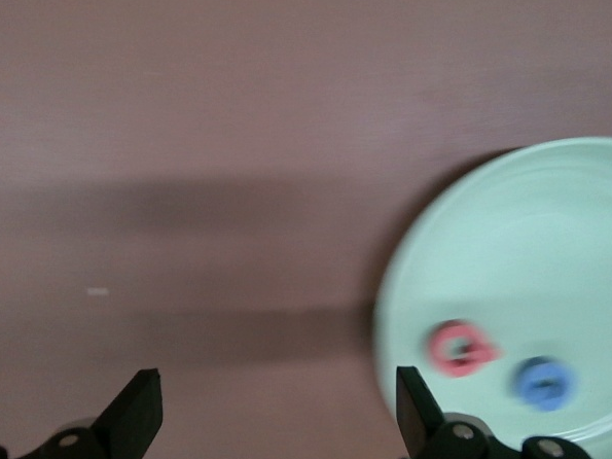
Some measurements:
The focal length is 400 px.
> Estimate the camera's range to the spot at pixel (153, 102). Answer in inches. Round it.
9 inches
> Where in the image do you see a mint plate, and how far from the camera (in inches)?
(550, 238), 9 inches
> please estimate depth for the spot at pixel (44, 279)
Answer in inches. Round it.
9 inches
